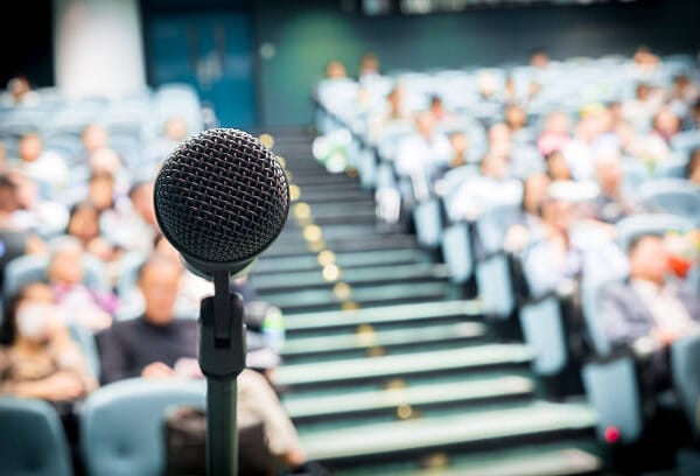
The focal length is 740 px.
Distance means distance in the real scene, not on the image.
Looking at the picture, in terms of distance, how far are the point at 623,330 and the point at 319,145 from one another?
4968mm

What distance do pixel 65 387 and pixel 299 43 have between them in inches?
344

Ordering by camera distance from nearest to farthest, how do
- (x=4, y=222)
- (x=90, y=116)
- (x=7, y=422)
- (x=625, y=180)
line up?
(x=7, y=422) → (x=4, y=222) → (x=625, y=180) → (x=90, y=116)

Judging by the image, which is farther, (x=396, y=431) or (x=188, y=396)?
(x=396, y=431)

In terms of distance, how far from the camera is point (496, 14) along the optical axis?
1129 centimetres

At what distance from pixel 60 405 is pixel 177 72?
8.69 meters

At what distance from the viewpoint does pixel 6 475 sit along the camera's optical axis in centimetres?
202

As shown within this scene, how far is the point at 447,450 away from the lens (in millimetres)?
3232

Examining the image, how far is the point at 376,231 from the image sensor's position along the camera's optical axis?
550 cm

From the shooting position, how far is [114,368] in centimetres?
265

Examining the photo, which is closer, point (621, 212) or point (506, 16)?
point (621, 212)

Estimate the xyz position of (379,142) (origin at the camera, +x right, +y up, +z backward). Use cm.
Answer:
(24, 78, -607)

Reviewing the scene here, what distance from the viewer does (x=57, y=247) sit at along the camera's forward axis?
3.28 metres

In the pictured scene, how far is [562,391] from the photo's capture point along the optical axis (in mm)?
3619

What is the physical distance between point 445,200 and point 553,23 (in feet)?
25.6

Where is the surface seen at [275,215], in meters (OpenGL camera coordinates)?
(-0.07, 0.02, -0.70)

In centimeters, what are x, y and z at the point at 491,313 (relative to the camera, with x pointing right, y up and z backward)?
(79, -42, -414)

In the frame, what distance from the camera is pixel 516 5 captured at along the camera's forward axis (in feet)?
36.8

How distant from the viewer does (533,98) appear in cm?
834

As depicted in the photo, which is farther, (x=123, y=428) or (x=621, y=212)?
(x=621, y=212)

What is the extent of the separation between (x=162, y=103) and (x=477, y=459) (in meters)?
6.12

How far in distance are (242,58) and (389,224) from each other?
5932 millimetres

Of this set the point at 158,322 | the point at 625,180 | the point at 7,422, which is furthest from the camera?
the point at 625,180
